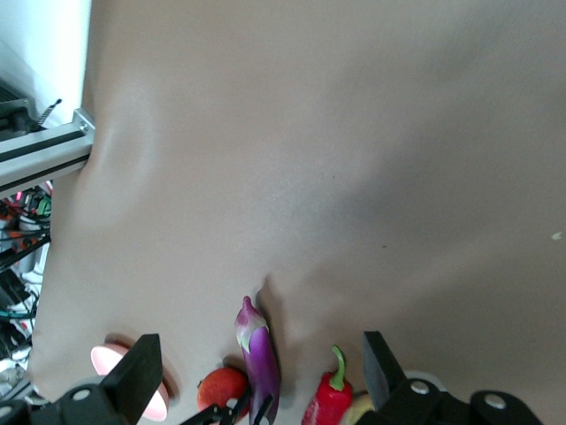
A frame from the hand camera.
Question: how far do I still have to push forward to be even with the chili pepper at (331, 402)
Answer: 21 centimeters.

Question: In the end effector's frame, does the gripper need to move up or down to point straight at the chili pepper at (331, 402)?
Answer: Down.

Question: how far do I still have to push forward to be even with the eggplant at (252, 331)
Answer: 24 centimeters.

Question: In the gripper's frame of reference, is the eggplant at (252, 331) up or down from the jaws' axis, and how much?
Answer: 11 centimeters down.

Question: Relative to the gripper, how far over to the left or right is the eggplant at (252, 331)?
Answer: 3 centimeters to the left.

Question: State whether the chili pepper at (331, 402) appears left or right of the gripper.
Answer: Right.

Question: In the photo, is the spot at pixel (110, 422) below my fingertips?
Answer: Yes.

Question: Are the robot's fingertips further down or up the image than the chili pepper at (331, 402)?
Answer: Up.

